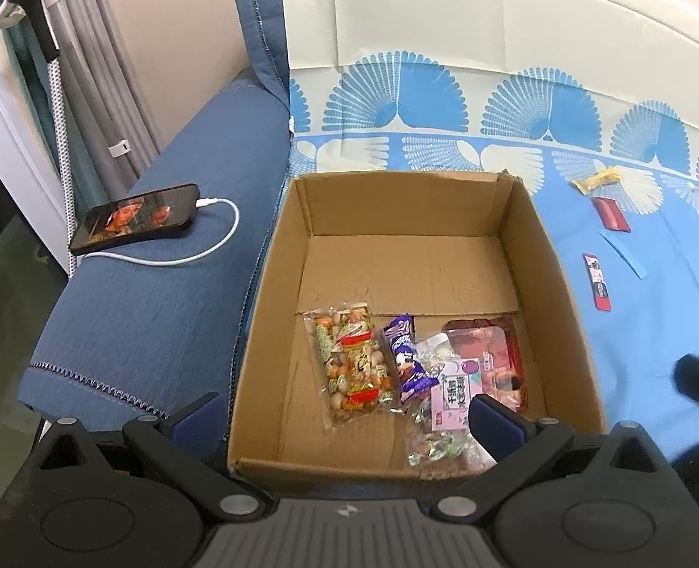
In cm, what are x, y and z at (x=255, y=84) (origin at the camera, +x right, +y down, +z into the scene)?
(-18.7, -39.9, 64.7)

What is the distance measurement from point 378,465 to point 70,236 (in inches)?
29.05

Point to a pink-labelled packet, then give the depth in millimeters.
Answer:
(447, 398), 322 millimeters

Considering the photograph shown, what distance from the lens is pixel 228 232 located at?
38.8 centimetres

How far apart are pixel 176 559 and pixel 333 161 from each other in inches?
25.93

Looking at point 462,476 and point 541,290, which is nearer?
point 462,476

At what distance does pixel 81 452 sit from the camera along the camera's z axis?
0.215 feet

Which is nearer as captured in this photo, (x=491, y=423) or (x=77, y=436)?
(x=77, y=436)

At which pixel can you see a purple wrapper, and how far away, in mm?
(407, 365), 328 mm

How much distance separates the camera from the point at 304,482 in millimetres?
245

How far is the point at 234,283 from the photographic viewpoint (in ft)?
1.336

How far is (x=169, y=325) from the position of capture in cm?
31.2

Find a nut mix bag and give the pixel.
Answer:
(351, 367)

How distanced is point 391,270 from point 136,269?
0.979 ft

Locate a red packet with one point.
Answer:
(610,214)

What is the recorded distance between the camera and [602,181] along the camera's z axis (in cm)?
57.2

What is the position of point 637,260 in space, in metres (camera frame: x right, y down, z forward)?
(0.466, -0.046, 0.468)

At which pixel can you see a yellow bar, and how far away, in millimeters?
(598, 179), 570 millimeters

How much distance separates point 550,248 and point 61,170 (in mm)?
829

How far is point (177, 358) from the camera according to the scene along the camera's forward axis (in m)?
0.306

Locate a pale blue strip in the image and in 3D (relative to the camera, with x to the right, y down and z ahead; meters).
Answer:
(627, 259), at (0.445, -0.048, 0.472)

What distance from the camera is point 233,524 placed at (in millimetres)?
51

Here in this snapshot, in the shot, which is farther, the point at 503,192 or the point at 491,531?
the point at 503,192
